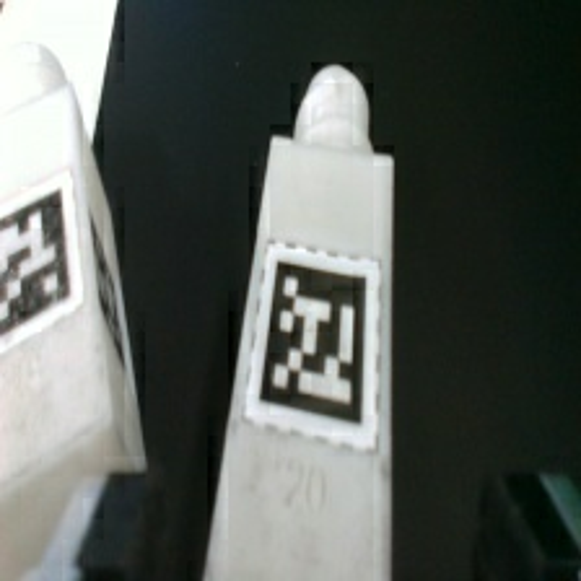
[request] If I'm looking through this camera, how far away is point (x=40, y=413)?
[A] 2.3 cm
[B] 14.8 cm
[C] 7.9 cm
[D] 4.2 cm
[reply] C
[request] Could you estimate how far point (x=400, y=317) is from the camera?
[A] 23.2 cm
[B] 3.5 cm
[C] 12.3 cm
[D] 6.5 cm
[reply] C
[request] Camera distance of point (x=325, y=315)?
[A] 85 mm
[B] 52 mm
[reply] A
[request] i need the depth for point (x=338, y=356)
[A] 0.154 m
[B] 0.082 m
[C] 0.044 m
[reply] B
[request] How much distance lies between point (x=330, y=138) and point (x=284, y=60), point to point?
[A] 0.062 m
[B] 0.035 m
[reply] A
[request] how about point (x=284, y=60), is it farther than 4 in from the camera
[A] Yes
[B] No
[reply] A
